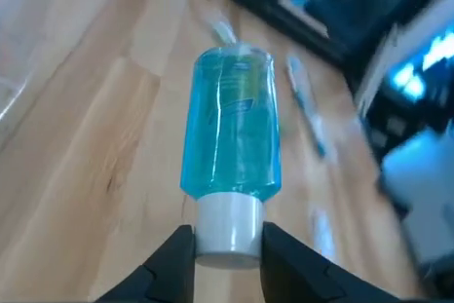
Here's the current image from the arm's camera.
Input: The white cap at (230, 222) width, in centimetres? A rough figure will do. Answer in a sentence.
Output: In reality, the white cap at (230, 222) is 2 centimetres wide.
Input: Say which is nearer to the lens: the white cap at (230, 222) or the toothbrush at (297, 73). Answer in a sentence.
Output: Between the white cap at (230, 222) and the toothbrush at (297, 73), the lens is nearest to the white cap.
Input: More than 5 centimetres wide: is that true of the teal bottle at (232, 156)?
Output: no
Input: The white cap at (230, 222) is how far from the toothbrush at (297, 73), in centimetres? A rough figure will do. Answer in a sentence.
Output: The distance from the toothbrush at (297, 73) to the white cap at (230, 222) is 43 centimetres.
